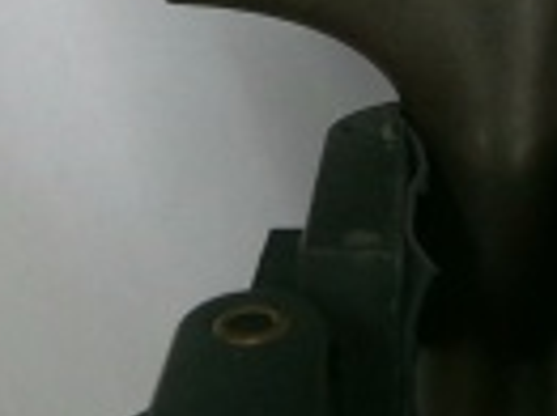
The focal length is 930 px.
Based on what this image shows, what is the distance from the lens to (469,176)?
0.083 meters

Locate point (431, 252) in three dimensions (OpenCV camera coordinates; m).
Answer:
(0.015, 0.004, 0.087)

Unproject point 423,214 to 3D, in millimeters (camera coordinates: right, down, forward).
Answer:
(14, 1, 87)

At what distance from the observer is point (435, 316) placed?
8.8 centimetres

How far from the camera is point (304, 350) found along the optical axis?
2.62 inches

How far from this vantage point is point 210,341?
6.9cm

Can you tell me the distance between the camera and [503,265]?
0.281 feet

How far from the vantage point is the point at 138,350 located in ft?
0.452

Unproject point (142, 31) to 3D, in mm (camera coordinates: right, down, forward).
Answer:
(-19, -25, 134)

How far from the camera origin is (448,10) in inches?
3.04

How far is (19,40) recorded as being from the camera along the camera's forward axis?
0.135 meters

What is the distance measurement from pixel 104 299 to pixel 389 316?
74mm

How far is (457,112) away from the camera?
8.1 centimetres
